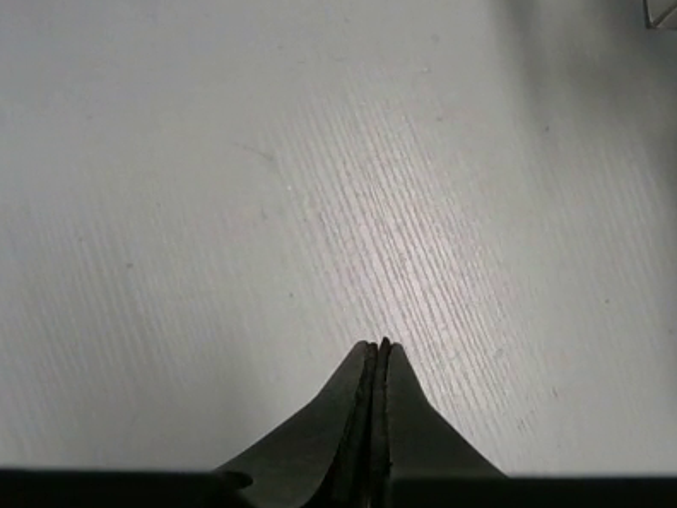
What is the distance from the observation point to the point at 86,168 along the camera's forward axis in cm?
31.3

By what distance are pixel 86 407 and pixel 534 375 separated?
0.663 feet

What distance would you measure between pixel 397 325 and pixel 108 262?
5.19 inches

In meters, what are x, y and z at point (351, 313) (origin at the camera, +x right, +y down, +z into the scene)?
(0.006, 0.028, 0.309)

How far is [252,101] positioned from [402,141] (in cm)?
7.3

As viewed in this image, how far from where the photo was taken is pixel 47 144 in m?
0.314

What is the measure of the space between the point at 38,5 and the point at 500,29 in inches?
8.53

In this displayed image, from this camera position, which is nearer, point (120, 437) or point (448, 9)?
point (120, 437)

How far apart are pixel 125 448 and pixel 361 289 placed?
12.4cm

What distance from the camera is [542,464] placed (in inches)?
11.96

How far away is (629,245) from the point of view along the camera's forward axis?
32.1 cm

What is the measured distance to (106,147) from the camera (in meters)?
0.315

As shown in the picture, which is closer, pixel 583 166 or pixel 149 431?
pixel 149 431

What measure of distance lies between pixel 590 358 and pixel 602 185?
0.086 meters

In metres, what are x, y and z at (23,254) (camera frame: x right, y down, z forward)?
(-0.137, 0.000, 0.306)

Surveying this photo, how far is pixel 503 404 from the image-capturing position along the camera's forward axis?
0.307m

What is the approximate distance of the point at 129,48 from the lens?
0.322 meters

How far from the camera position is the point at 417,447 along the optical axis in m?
0.086

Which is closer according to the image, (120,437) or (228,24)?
(120,437)

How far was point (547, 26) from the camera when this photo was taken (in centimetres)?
33.5

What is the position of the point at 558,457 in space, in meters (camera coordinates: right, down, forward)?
(0.104, 0.096, 0.304)
